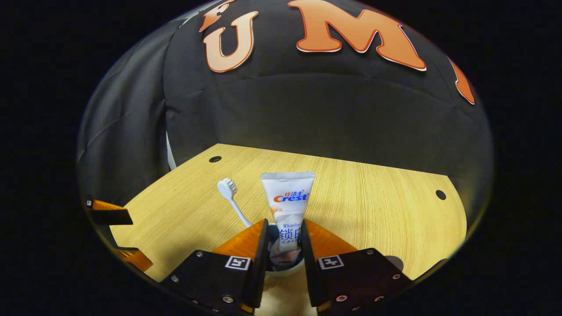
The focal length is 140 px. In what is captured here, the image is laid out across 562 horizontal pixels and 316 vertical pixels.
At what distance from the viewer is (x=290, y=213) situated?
4.42 inches

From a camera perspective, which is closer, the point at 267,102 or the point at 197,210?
the point at 197,210

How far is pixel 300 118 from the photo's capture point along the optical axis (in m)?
0.429

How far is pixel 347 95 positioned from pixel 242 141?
1.593 feet

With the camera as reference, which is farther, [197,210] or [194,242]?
[197,210]

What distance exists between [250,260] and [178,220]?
0.331 m

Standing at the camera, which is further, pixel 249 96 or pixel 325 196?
pixel 249 96

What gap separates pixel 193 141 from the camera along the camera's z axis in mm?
664

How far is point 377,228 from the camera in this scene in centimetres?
21.2

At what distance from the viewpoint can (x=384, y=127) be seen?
316mm

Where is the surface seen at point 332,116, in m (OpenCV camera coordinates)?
(0.151, -0.153, 0.378)

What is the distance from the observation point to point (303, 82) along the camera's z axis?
34.5 cm

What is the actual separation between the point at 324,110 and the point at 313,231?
37.5 centimetres

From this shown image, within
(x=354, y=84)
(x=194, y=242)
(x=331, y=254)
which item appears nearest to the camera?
(x=331, y=254)

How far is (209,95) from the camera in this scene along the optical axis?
53.0 cm

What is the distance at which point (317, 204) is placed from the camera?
30.0cm

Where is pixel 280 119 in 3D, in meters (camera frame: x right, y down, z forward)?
(-0.003, -0.166, 0.462)

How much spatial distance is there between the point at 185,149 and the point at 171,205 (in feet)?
1.712

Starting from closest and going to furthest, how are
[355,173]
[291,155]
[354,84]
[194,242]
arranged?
1. [194,242]
2. [354,84]
3. [355,173]
4. [291,155]

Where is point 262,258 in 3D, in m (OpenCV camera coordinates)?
(-0.014, 0.077, 0.075)

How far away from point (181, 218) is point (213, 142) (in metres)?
0.535

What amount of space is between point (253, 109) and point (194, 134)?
0.405 m

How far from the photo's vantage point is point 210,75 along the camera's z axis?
1.479 ft
